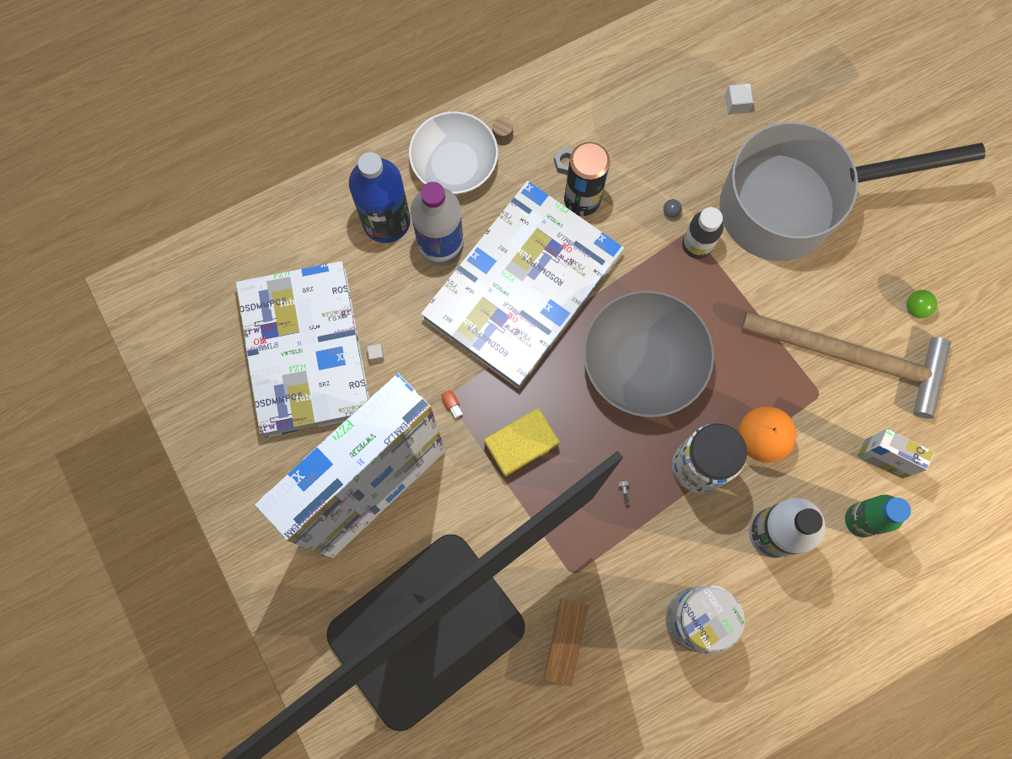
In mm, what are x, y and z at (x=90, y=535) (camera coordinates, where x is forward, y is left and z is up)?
(2174, 884, -331)

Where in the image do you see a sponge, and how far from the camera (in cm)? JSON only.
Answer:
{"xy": [521, 442], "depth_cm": 135.9}

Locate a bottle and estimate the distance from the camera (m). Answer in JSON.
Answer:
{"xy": [877, 515], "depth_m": 1.267}

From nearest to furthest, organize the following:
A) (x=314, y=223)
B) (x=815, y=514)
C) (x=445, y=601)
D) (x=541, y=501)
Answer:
(x=445, y=601)
(x=815, y=514)
(x=541, y=501)
(x=314, y=223)

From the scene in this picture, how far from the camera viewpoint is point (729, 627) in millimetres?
1227

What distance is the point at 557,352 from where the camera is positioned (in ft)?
4.660

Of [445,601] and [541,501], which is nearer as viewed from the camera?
[445,601]

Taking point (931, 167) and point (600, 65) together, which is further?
point (600, 65)

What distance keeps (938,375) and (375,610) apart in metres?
0.818

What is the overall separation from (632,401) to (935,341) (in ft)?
1.403

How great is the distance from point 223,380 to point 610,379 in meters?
0.534

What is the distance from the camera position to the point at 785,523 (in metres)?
1.233

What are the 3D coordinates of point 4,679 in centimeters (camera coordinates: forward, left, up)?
(210.5, 103.3, -61.8)

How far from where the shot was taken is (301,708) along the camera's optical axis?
874 millimetres

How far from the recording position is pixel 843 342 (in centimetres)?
140.1

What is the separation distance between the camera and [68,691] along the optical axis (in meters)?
2.100

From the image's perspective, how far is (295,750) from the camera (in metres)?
2.076

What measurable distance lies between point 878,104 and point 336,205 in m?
0.810

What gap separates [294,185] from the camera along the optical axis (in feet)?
4.844
